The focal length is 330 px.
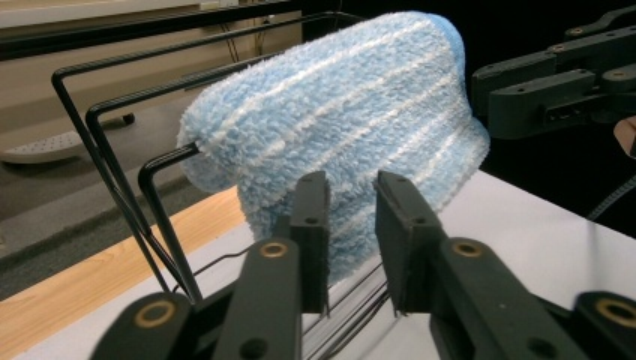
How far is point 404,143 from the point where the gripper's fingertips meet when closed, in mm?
35

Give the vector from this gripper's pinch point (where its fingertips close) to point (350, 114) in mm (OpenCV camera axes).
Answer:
(2, -32, 9)

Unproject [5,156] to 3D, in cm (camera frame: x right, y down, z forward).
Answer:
(-134.7, -10.1, 139.1)

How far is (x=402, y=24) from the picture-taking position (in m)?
0.16

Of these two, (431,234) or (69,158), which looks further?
(69,158)

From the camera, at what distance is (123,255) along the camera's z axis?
412 millimetres

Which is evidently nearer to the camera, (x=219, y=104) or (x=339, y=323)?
(x=219, y=104)

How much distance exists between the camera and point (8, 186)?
1372mm

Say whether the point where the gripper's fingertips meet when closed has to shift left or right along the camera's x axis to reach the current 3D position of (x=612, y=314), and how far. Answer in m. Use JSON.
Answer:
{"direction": "right", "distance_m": 0.038}

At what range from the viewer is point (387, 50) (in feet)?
0.49

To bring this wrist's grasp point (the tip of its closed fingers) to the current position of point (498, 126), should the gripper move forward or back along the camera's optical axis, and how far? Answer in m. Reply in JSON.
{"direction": "forward", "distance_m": 0.040}

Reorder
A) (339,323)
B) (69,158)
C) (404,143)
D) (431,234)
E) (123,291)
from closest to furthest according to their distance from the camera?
(431,234)
(404,143)
(339,323)
(123,291)
(69,158)

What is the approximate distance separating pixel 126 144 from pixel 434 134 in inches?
71.89

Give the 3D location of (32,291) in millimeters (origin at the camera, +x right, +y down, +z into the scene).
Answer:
(-327, 127, 369)

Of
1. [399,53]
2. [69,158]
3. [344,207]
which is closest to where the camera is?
[344,207]

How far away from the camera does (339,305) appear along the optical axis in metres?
0.35

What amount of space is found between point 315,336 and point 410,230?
0.961 ft

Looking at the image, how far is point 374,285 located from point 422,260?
1.049 feet

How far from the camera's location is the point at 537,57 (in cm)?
16.7

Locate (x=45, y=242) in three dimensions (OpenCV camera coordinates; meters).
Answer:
(-0.980, 0.223, 1.160)

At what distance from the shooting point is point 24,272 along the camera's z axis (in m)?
1.07

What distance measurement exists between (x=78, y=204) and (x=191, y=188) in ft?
1.42

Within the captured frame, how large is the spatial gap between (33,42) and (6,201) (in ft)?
3.10

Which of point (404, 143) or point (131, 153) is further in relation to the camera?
point (131, 153)

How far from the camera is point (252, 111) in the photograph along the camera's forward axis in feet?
0.36

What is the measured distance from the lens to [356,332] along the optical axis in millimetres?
327

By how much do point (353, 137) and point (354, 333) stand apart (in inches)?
10.62
